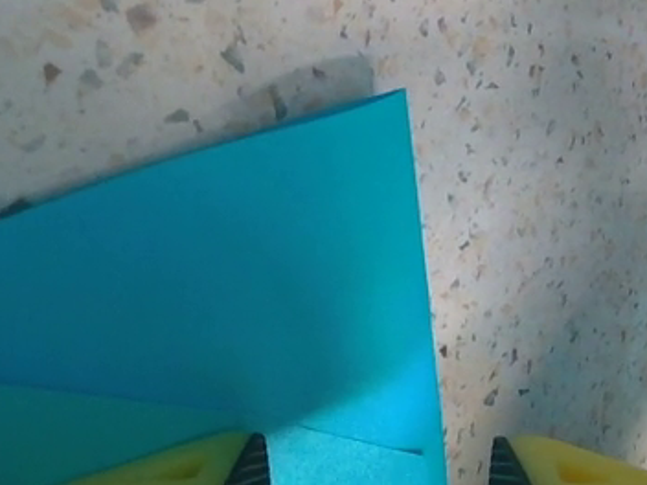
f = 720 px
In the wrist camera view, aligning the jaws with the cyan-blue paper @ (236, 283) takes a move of 1.8 cm left and 2.4 cm up.
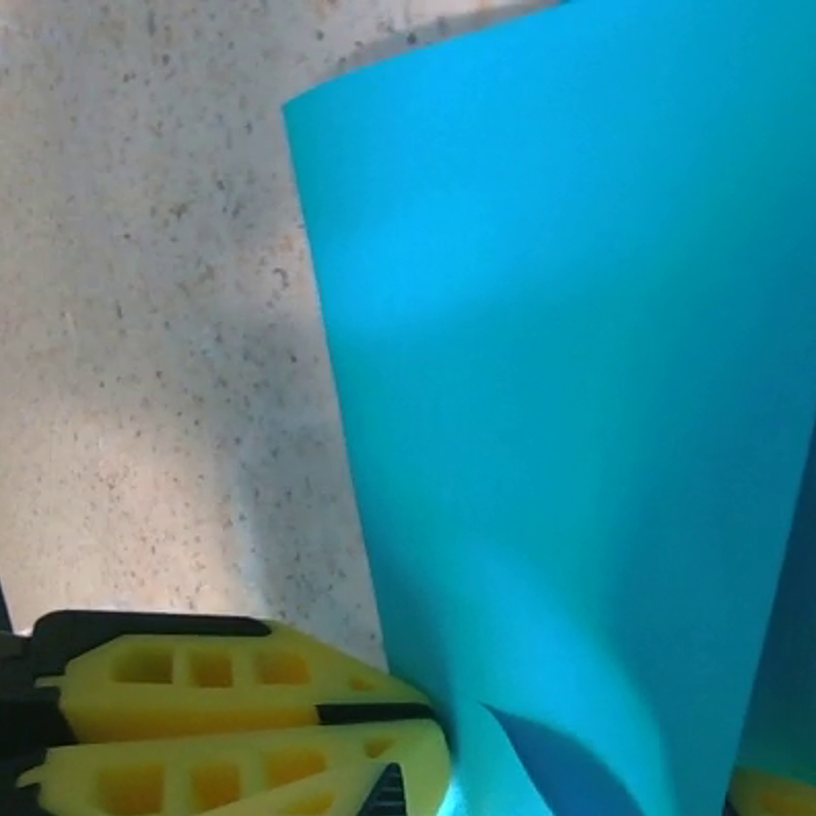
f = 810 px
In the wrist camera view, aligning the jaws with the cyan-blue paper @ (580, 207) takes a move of 0.5 cm right and 6.1 cm up.
